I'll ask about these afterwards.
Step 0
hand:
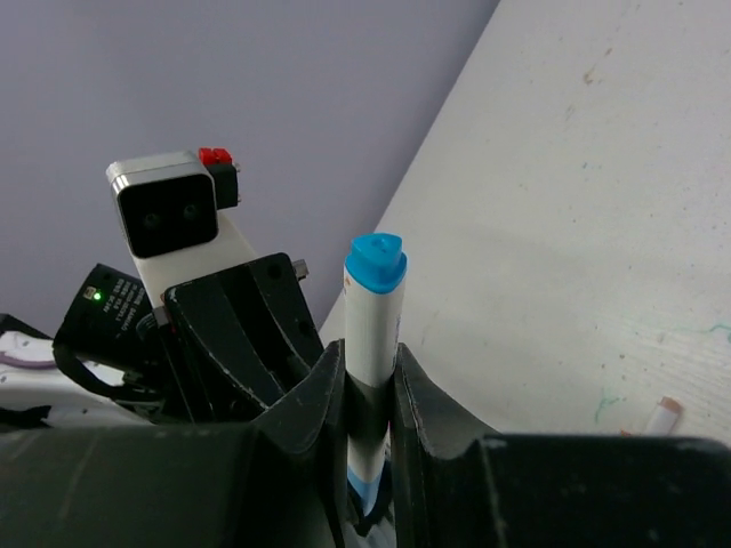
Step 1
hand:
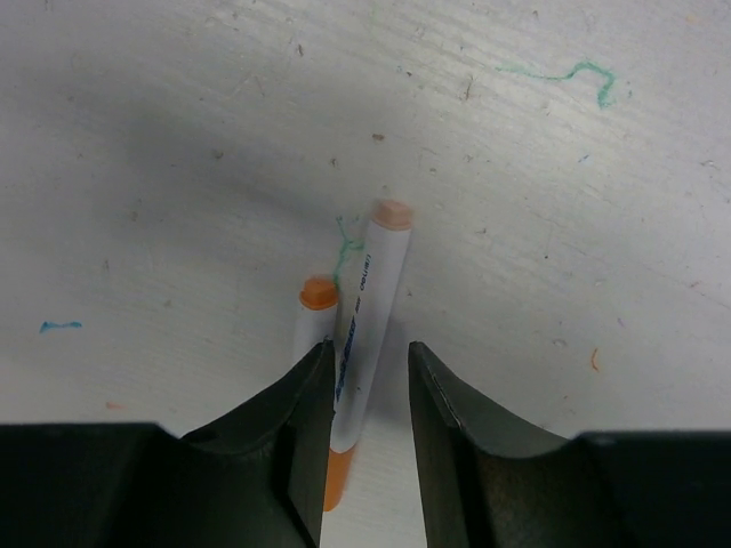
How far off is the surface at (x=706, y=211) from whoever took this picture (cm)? 14.1 centimeters
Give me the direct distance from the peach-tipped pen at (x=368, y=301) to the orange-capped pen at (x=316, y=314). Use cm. 1.8 centimeters
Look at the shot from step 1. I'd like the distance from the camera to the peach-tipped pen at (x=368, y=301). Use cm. 15.3 centimeters
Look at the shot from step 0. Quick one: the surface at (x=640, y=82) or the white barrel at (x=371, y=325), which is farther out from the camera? the surface at (x=640, y=82)
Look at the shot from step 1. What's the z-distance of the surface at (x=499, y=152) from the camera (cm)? 13.7 centimeters
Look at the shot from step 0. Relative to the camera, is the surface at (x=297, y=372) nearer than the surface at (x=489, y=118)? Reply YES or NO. YES
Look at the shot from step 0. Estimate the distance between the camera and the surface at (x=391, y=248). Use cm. 9.1 centimeters
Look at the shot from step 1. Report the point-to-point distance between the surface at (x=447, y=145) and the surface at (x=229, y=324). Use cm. 9.6 centimeters
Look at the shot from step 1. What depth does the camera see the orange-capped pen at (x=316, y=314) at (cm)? 15.4 centimeters
